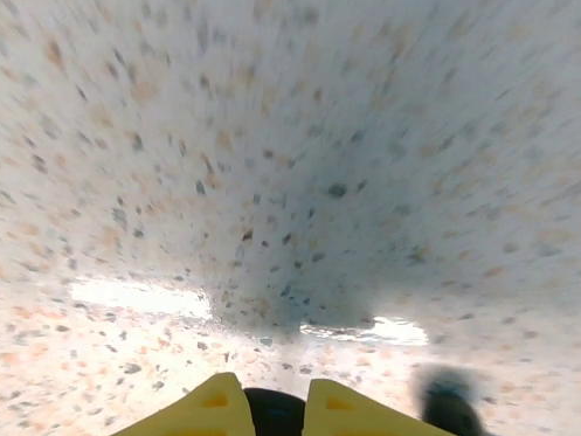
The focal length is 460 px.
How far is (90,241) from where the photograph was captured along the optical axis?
108mm

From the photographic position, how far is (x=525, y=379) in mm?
113

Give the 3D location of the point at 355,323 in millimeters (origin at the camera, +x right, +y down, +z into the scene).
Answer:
(16, 26, 111)

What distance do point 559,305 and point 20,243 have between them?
129 millimetres

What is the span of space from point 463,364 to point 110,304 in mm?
89

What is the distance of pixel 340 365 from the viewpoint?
114 millimetres

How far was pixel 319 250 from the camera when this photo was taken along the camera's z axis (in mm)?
106

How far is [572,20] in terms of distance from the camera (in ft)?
0.304

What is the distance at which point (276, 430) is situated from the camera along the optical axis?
8.9cm

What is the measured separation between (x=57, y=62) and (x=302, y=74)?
5.3cm

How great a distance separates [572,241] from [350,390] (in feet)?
0.202

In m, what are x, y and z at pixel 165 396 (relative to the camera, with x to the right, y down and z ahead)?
(-0.033, 0.047, 0.118)

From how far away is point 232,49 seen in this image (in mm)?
96

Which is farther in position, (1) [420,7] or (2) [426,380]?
(2) [426,380]

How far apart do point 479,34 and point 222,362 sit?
0.310 ft

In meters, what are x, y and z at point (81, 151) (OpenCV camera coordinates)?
(-0.047, -0.015, 0.102)

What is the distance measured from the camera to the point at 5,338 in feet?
0.379

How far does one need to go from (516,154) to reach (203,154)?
67 millimetres

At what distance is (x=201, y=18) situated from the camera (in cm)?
9.5
